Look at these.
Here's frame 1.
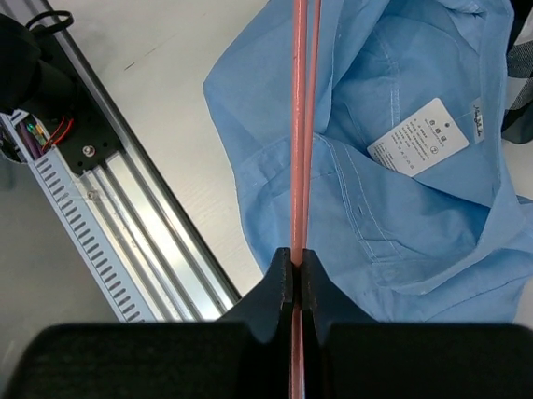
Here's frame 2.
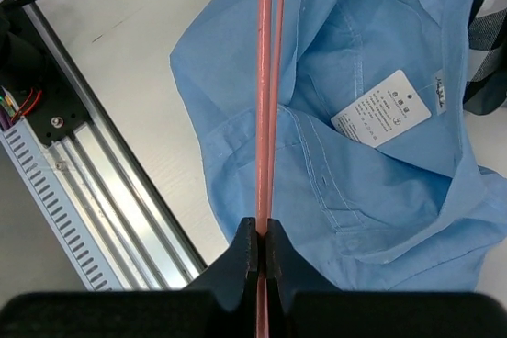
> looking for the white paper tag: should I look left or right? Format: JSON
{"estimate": "right"}
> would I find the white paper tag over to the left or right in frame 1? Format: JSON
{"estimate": "right"}
